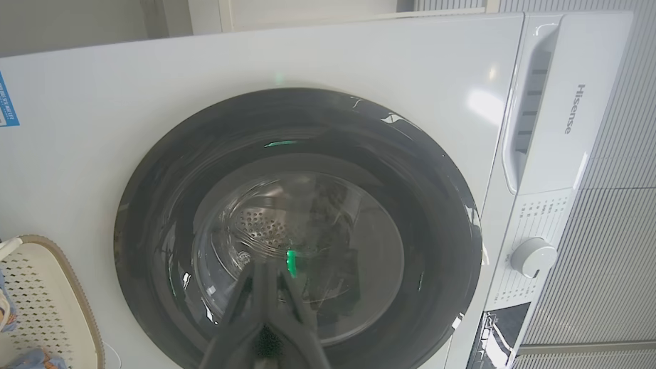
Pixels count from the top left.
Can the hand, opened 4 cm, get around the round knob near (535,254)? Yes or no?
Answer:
no
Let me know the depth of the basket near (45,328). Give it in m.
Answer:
I'd estimate 0.545 m.
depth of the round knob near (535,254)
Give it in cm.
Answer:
The depth is 46.2 cm.
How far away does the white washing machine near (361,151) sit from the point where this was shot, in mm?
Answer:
398 mm, roughly.
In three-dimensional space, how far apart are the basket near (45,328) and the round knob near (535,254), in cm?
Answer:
They're about 72.8 cm apart.
